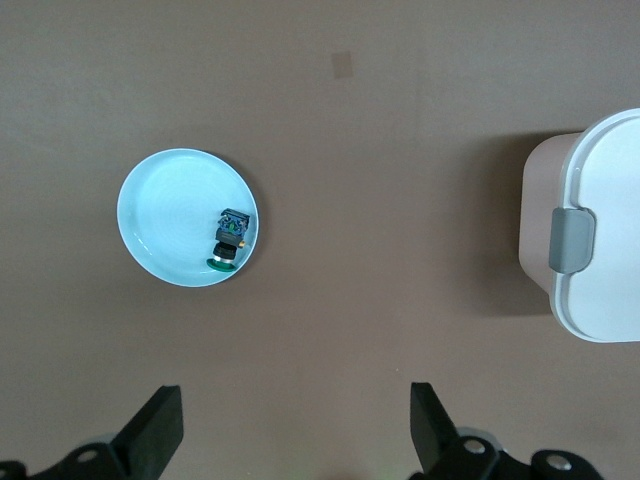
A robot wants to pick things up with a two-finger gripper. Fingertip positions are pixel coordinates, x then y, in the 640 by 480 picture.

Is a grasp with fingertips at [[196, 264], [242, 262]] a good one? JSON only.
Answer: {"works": false, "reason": "too_narrow"}

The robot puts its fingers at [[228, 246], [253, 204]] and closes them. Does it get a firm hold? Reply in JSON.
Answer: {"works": false, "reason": "too_narrow"}

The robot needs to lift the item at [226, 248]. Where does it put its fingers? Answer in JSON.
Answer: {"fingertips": [[206, 243], [232, 282]]}

